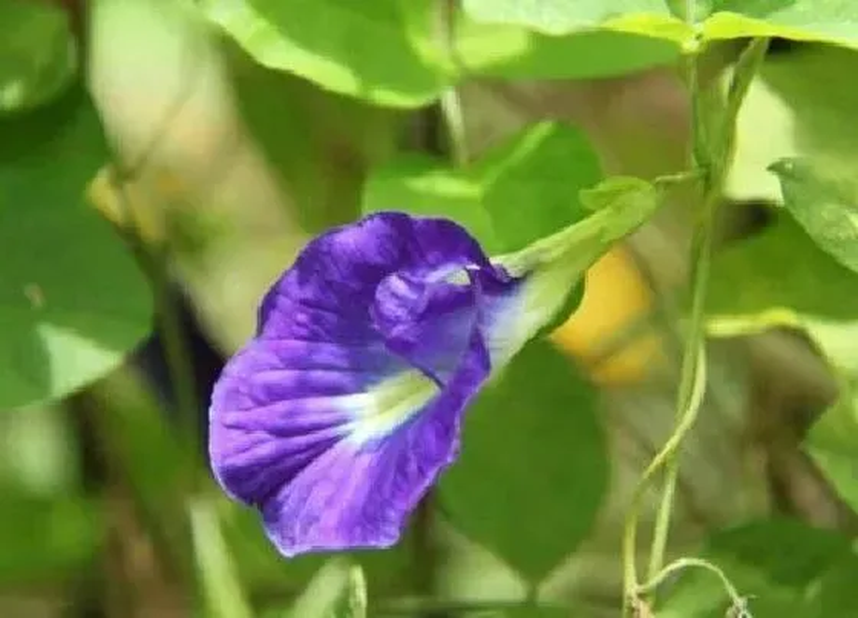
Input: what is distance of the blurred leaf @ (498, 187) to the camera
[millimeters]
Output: The depth is 358 millimetres.
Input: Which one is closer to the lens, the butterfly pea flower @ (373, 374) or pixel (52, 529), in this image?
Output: the butterfly pea flower @ (373, 374)
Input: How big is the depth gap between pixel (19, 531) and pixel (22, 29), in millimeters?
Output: It's 73 millimetres deeper.
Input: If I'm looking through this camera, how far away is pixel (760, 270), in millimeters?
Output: Roughly 376 millimetres.
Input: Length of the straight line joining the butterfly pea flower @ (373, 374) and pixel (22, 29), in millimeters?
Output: Close to 104 millimetres.
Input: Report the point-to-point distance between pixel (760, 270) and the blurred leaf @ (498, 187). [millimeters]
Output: I get 43 millimetres.
